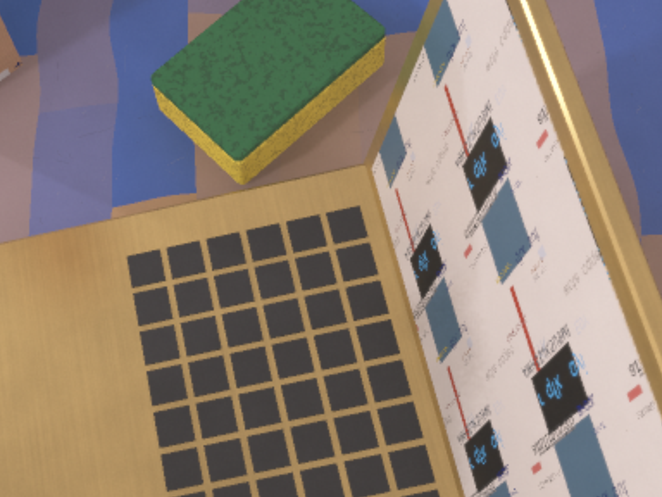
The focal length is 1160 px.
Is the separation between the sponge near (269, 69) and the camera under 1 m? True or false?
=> True
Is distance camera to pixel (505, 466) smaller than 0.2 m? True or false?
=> False
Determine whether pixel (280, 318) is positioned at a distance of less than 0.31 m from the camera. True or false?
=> False
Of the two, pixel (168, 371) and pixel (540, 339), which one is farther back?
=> Pixel (168, 371)
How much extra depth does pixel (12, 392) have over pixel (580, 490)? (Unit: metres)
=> 0.130 m
